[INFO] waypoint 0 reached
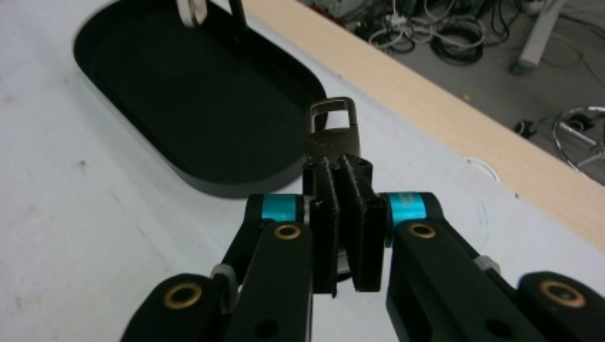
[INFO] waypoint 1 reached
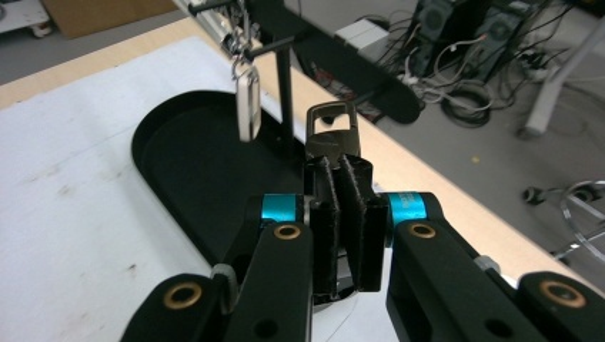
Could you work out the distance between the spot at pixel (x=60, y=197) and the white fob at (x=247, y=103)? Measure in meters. 0.233 metres
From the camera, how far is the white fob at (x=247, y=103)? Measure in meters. 0.274 metres
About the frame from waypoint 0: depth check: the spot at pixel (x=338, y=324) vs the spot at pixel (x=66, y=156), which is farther The spot at pixel (x=66, y=156)
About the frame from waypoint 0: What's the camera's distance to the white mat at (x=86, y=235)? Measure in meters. 0.241 metres
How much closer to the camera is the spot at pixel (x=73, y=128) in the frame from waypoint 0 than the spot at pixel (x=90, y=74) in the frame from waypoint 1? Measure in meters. 0.176 metres
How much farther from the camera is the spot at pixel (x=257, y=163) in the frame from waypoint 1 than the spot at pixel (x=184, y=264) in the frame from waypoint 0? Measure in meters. 0.129 metres
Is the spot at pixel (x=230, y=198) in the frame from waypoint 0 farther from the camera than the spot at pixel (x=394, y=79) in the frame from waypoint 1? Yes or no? Yes
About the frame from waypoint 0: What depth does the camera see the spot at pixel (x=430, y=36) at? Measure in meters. 1.318 metres
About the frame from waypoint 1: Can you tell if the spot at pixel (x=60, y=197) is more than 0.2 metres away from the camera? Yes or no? Yes
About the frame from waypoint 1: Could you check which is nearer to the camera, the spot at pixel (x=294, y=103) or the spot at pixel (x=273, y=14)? The spot at pixel (x=273, y=14)
